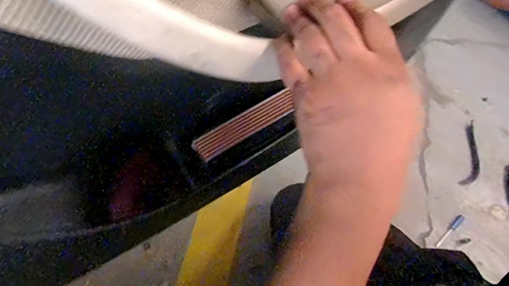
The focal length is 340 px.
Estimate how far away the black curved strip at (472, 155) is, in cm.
112.8
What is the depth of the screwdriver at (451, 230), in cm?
97.2
